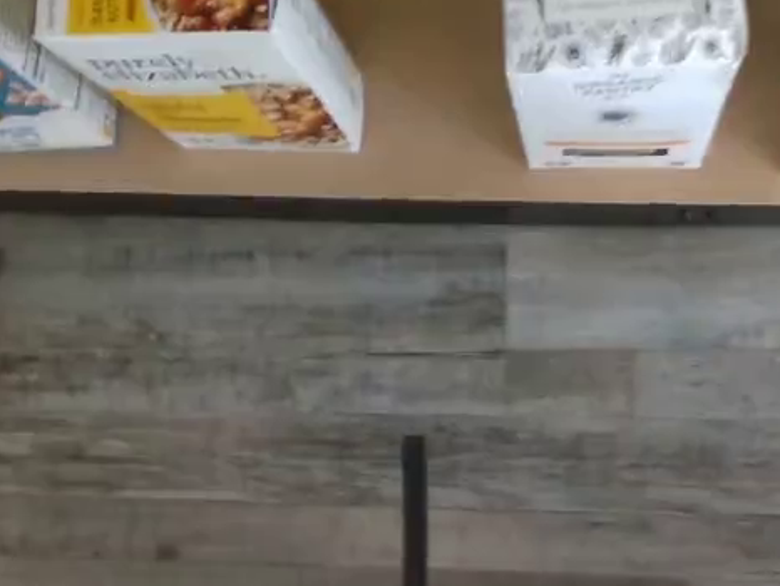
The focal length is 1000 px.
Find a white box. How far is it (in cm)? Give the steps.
Pixel: (625, 56)
Endpoints: (508, 67), (737, 67)
Span in the image = 737 - 508 = 229 px
True span ~ 12.0 cm
Depth = focal length * true span / span in the image = 1000 * 12.0 / 229 = 52.4 cm
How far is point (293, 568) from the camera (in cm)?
78.5
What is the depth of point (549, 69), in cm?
53.2
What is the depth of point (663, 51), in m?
0.525
